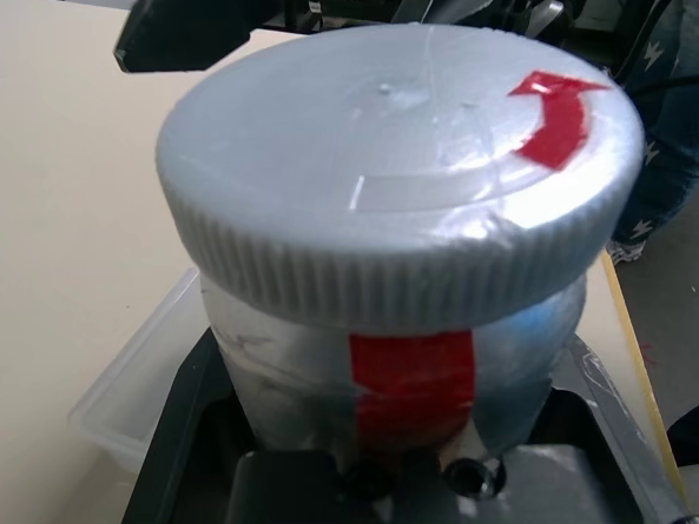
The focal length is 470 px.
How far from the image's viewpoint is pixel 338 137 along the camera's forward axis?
6.2 centimetres

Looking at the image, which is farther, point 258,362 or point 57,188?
point 57,188

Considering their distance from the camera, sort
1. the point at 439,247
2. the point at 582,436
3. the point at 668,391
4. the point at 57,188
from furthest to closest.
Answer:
the point at 668,391 > the point at 57,188 > the point at 582,436 > the point at 439,247

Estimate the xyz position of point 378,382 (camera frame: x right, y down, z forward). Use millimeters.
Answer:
(4, 16, 61)

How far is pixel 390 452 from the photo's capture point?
0.214 feet

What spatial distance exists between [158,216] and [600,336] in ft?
0.98

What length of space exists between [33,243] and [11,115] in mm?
192

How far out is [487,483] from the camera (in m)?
0.06

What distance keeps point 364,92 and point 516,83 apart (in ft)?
0.07

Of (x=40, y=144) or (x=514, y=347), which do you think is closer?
(x=514, y=347)

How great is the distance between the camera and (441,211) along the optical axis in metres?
0.05

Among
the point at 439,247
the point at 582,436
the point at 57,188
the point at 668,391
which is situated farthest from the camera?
the point at 668,391

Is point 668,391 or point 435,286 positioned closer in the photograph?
point 435,286

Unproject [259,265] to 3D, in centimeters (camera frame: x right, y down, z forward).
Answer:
(-1.0, 0.0, 5.5)

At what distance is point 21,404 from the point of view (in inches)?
8.19

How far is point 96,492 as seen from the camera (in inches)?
7.26

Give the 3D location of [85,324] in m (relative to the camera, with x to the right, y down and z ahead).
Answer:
(-0.142, 0.034, 0.246)

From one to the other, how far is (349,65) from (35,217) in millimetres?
315

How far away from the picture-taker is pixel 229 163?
0.06 m

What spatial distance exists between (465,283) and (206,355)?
0.06 m

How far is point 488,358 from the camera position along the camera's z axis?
0.06 m

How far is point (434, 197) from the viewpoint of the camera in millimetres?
53

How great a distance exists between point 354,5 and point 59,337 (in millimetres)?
214
